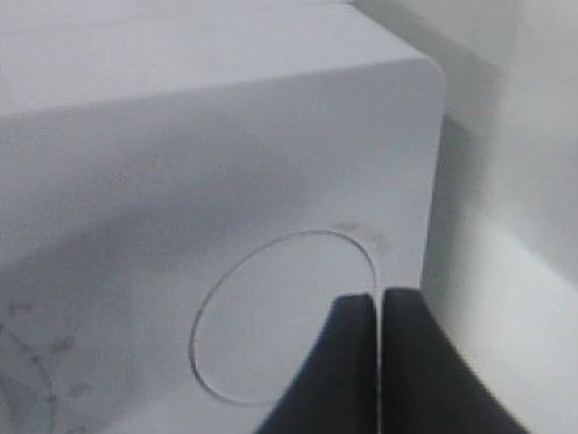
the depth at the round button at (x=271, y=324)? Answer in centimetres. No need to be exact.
~14 cm
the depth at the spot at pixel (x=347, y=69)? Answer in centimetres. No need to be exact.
~12 cm
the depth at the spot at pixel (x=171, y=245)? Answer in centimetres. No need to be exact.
~12 cm
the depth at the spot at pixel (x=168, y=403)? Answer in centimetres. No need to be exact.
~13 cm
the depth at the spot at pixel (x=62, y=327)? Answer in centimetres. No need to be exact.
~12 cm
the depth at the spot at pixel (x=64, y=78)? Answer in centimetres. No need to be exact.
~11 cm
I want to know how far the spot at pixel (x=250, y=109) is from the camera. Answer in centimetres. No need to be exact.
~11 cm
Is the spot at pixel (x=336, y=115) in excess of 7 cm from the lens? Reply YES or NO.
YES
